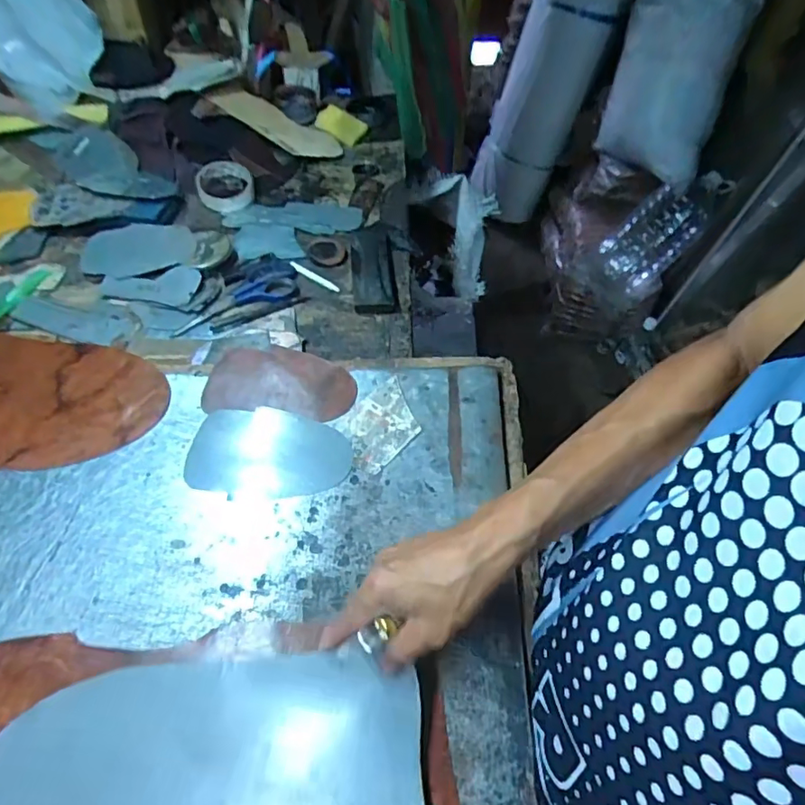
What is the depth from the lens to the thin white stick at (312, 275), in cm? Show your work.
Edges: (289, 263), (340, 292)
Physical span across the view ≈ 7.8 cm
Span in the image = √((340 - 289)² + (292 - 263)²) = 59 px
Focal length ≈ 540 px
Depth = focal length · physical span / span in the image = 540 · 7.8 / 59 = 71.4 cm
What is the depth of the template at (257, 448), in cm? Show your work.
Edges: (189, 449), (352, 462)
Physical span across the view ≈ 16.5 cm
Span in the image = √((352 - 189)² + (462 - 449)²) = 164 px
Depth = focal length · physical span / span in the image = 540 · 16.5 / 164 = 54.3 cm
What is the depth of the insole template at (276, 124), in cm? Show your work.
Edges: (215, 93), (336, 157)
Physical span across the view ≈ 24.2 cm
Span in the image = √((336 - 215)² + (157 - 93)²) = 137 px
Depth = focal length · physical span / span in the image = 540 · 24.2 / 137 = 95.4 cm
